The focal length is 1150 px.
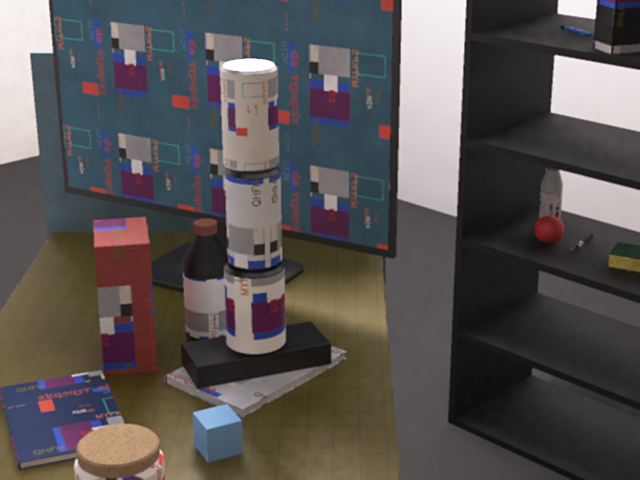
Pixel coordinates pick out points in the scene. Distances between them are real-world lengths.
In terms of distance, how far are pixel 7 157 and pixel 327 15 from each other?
325.7 centimetres

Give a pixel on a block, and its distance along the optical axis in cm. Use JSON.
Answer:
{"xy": [217, 433], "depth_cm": 126.1}

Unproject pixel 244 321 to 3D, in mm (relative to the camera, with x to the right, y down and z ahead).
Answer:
(-92, 99, 1399)

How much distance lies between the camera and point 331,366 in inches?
58.21

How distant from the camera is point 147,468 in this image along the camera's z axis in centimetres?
108.5

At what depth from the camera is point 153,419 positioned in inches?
53.39

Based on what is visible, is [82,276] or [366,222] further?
[82,276]

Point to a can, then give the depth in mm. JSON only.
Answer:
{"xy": [254, 219], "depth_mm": 1357}

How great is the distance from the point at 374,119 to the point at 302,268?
321mm

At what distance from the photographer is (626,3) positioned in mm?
2092

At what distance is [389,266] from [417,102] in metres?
0.697

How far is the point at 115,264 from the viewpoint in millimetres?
1406

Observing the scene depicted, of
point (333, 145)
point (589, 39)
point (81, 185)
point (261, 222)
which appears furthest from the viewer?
point (589, 39)

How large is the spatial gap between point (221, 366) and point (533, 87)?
1.355 m

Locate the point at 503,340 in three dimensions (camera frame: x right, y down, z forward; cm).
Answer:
(40.1, 21.9, 251.4)

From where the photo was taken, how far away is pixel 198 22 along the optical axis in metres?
1.631

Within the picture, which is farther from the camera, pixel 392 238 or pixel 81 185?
pixel 81 185

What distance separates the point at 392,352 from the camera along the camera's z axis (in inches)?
117.62

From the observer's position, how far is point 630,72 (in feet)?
10.908
